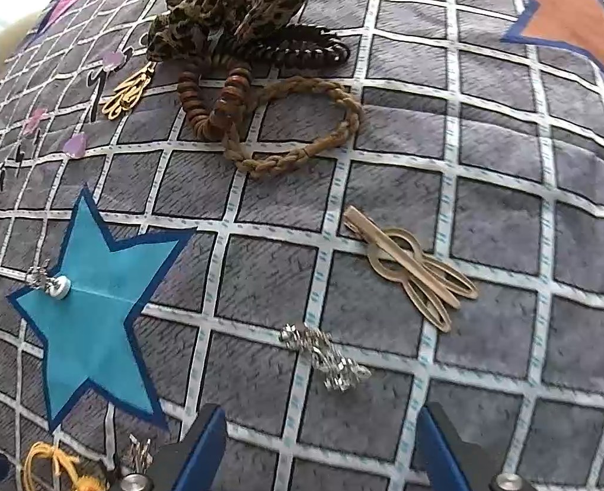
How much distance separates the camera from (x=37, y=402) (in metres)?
0.15

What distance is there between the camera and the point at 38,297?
170 millimetres

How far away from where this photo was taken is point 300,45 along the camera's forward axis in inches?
6.28

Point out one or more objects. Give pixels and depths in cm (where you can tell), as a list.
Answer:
- bronze hair clip (413, 267): 12.9 cm
- braided cord (298, 154)

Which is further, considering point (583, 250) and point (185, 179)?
point (185, 179)

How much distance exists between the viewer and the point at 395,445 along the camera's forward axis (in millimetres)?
113

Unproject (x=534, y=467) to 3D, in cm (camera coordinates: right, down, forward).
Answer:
(8.9, 7.9, 9.8)

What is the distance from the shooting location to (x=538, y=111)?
137 millimetres

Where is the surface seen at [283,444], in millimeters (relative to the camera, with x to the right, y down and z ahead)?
(-8, 73, 121)

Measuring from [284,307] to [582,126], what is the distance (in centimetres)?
16.3

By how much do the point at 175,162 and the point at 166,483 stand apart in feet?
0.46

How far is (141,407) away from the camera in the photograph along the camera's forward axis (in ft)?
0.45

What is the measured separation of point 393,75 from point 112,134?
0.15 metres

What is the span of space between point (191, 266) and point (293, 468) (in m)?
0.09

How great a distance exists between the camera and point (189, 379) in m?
0.14

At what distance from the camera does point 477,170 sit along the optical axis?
0.14 metres

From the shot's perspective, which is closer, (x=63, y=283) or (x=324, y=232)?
(x=324, y=232)

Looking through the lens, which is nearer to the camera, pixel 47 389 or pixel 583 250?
pixel 583 250
